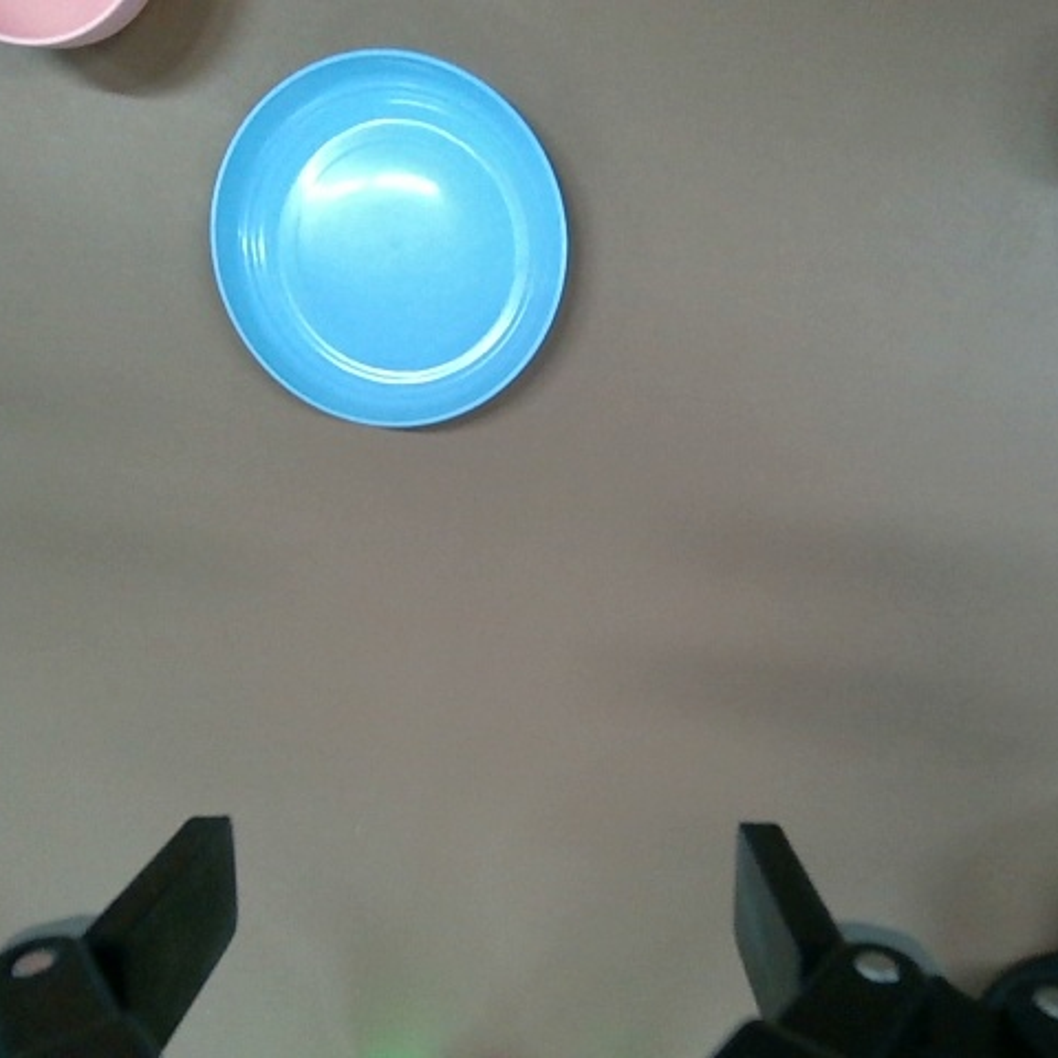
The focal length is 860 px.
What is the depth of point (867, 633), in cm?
53.8
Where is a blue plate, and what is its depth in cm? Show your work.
Pixel: (389, 236)
Edges: (256, 105), (522, 371)
Apparent size = √((522 − 256)² + (371 − 105)²) = 376 px
Physical size ≈ 20.2 cm
Distance = focal length × physical size / apparent size = 860 × 20.2 / 376 = 46.2 cm
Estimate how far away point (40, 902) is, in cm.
62.4
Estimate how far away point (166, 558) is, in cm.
54.8
